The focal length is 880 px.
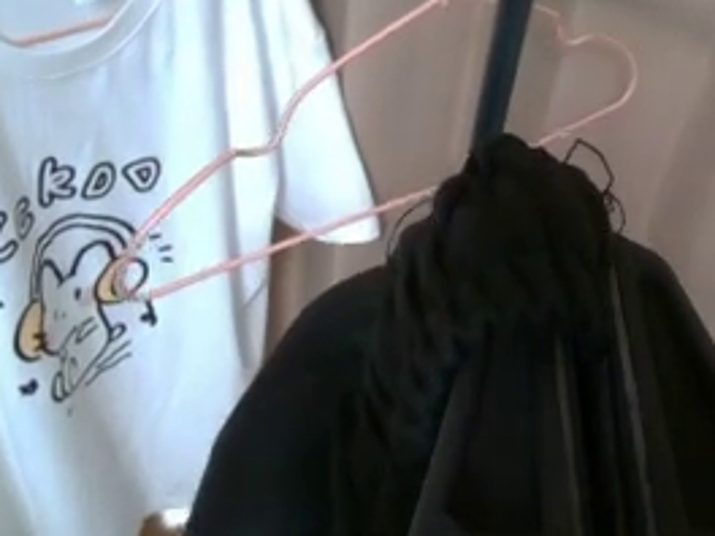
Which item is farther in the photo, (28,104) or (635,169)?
(635,169)

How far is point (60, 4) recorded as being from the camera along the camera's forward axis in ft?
2.225

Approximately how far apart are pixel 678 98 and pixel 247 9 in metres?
0.385

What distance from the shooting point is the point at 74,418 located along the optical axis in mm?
888

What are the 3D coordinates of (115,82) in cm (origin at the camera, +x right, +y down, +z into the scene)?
(-18.5, -14.5, 74.3)

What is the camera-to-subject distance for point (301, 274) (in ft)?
3.449

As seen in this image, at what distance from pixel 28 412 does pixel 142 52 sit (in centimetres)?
33.1

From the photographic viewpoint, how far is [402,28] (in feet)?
2.685

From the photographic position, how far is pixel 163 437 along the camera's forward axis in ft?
3.448

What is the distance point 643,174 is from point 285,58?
1.159ft

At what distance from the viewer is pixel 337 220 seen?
3.012 ft

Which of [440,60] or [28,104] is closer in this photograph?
[28,104]

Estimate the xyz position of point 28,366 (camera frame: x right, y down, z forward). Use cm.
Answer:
(-27.4, 8.6, 80.8)

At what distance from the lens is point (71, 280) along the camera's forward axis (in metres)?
0.840

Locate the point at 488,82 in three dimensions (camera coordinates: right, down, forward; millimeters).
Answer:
(79, -109, 522)

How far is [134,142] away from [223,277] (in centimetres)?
18.7

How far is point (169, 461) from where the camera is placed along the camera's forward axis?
108.7 cm

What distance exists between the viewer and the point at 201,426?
3.451 feet

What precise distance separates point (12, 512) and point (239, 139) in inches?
16.64

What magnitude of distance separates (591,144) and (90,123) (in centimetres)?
43.7
